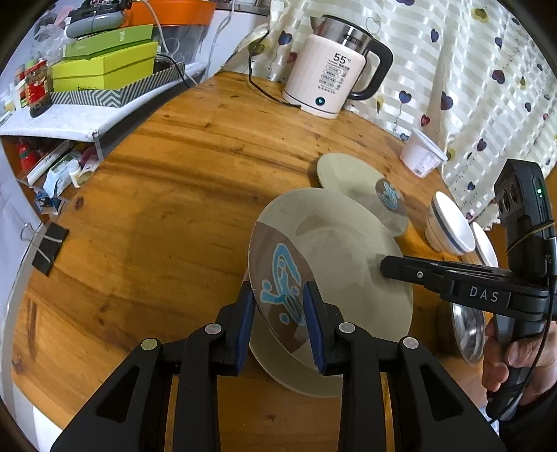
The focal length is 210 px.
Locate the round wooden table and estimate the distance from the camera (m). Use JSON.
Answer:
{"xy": [167, 216], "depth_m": 0.174}

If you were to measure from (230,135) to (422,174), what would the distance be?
44.5 cm

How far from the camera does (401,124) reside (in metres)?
0.579

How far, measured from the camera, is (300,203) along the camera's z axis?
0.166 meters

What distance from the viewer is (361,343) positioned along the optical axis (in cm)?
6.6

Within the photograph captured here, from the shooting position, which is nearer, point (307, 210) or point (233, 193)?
point (307, 210)

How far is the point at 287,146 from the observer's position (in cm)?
29.3

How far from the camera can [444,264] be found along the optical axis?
0.507 feet

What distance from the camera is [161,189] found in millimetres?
187

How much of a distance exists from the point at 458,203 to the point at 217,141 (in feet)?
3.747

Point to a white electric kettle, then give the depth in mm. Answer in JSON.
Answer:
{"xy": [331, 87], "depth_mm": 358}

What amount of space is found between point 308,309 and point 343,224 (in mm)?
101

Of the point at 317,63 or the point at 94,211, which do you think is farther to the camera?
the point at 317,63

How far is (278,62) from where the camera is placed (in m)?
0.460

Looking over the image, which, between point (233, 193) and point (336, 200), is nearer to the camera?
point (336, 200)

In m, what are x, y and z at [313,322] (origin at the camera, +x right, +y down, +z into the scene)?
(0.016, 0.039, 0.088)

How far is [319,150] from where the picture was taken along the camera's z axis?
1.046 ft

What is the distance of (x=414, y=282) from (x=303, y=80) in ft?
1.404

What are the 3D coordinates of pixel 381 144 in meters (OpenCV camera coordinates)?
(0.265, -0.225, 0.462)
